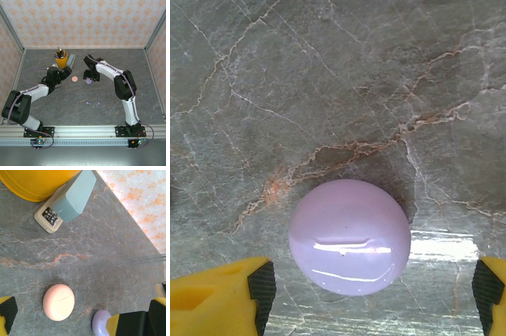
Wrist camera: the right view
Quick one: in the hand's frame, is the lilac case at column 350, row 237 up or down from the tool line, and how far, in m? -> That's 0.005 m up, gripper frame.
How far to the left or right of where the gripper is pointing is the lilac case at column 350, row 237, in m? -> Close to 0.008 m to the left.
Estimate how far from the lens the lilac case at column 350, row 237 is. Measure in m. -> Approximately 0.101 m.
